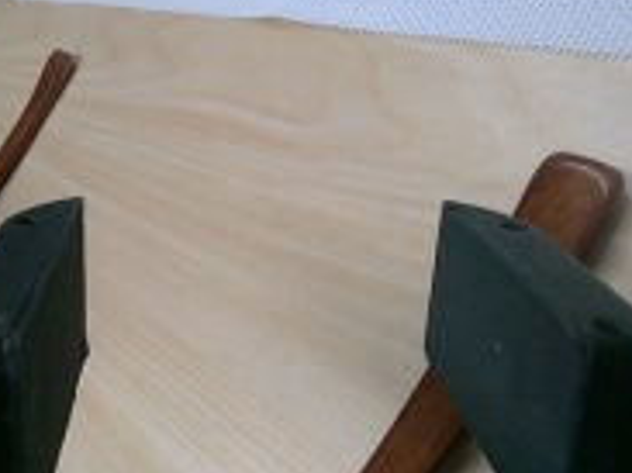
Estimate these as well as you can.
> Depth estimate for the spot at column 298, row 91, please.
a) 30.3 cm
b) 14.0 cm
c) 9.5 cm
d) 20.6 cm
d
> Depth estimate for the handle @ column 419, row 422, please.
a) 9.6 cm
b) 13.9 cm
b
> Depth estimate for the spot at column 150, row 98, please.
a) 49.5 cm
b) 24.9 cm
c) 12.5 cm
b
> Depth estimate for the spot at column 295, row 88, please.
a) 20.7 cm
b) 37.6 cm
a
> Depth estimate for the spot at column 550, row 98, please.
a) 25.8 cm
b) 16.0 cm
b
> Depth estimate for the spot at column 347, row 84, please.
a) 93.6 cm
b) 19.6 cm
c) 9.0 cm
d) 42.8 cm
b
